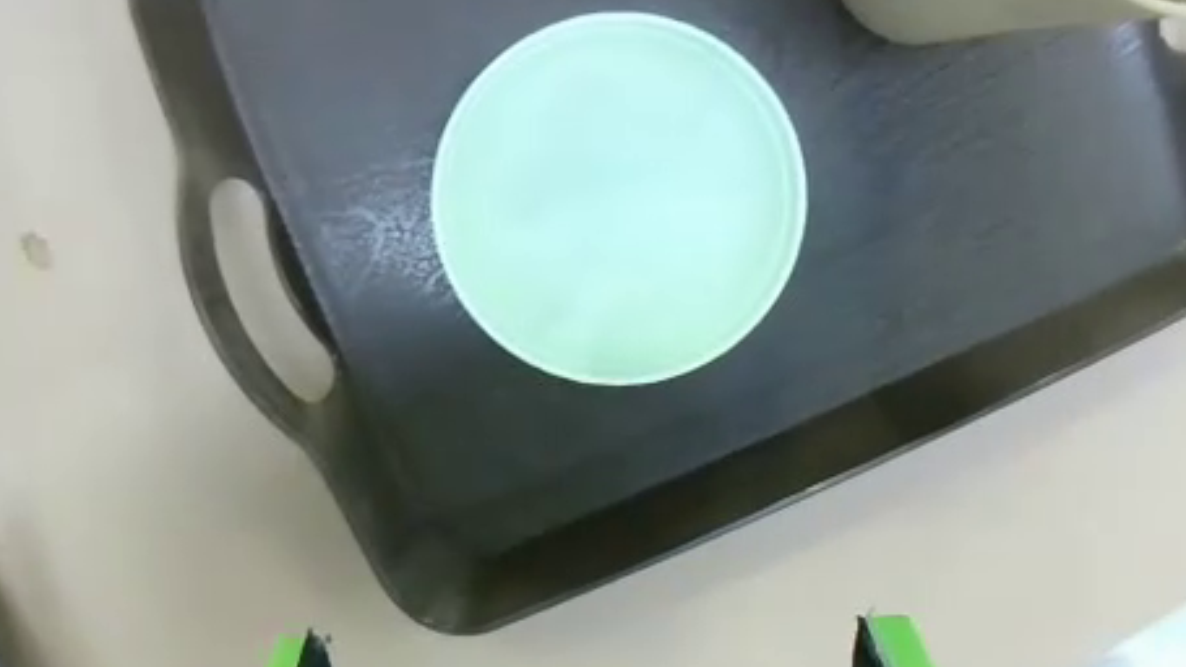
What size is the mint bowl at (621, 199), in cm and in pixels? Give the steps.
Real size: about 11.4 cm
Edge pixels: (431, 200), (806, 200)
Size in pixels = 806 - 431 = 375 px
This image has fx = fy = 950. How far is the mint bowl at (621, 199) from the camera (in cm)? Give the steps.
Distance from the camera = focal length * real size / size in pixels = 950 * 11.4 / 375 = 28.9 cm
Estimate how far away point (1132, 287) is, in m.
0.37
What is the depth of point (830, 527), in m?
0.38
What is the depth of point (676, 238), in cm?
29.2
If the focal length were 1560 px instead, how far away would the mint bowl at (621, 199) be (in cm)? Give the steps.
Distance from the camera = focal length * real size / size in pixels = 1560 * 11.4 / 375 = 47.4 cm
